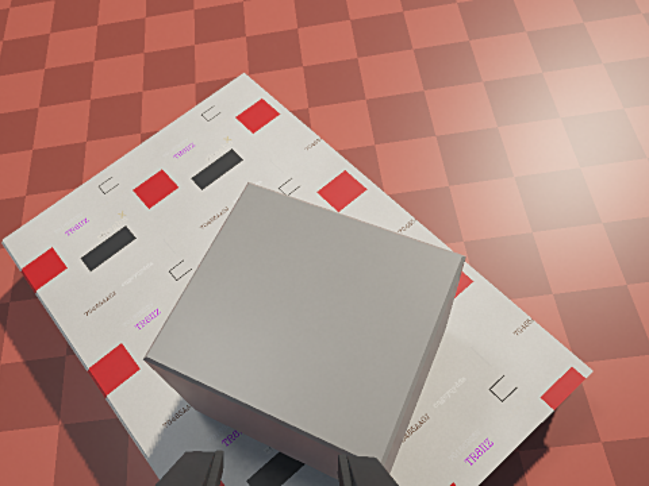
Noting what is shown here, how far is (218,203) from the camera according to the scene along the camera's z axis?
0.239 metres

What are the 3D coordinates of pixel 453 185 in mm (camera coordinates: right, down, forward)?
(54, -24, 264)

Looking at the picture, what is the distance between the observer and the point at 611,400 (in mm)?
218

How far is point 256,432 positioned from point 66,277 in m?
0.102

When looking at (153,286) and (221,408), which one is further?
(153,286)

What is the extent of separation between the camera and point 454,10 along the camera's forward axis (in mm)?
315

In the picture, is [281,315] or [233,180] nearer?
[281,315]

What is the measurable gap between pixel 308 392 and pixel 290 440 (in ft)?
0.072

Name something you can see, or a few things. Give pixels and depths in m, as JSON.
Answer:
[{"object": "book", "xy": [160, 238], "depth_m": 0.233}, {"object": "block", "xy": [308, 330], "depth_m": 0.153}]

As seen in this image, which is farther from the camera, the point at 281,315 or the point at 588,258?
the point at 588,258

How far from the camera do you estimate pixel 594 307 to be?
234 mm

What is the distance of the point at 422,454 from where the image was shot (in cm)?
18.9

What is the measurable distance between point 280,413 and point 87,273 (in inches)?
4.71

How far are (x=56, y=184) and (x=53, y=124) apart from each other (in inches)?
1.48

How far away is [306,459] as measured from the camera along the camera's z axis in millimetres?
178

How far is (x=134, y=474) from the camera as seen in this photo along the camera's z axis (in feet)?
0.705

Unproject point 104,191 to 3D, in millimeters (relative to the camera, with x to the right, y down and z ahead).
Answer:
(-90, -21, 246)

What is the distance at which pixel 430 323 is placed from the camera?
0.497 feet
